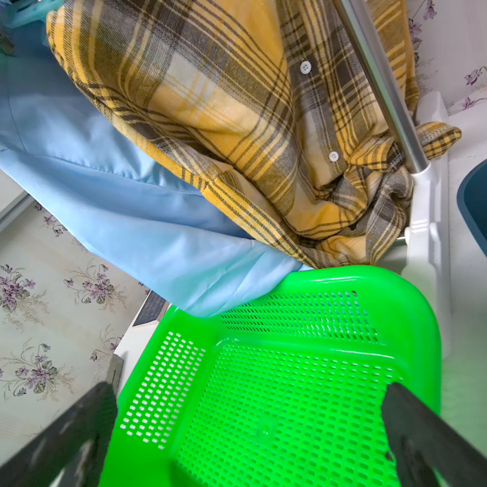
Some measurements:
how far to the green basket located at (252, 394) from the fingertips It measures 27.3 centimetres.
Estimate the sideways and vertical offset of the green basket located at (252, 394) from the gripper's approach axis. The gripper should go 0.7 centimetres right and 22.0 centimetres down.
